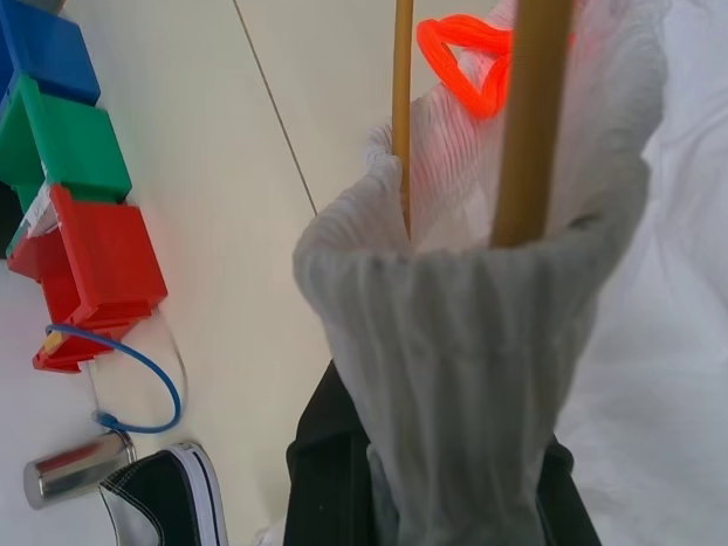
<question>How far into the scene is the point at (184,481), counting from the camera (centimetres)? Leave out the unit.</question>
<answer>38.2</answer>
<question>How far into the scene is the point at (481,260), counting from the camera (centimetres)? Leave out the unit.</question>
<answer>6.4</answer>
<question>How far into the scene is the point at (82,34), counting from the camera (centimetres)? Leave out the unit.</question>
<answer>54.4</answer>
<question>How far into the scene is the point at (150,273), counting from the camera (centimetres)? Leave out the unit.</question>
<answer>44.4</answer>
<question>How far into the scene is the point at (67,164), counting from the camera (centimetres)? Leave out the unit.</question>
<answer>43.9</answer>
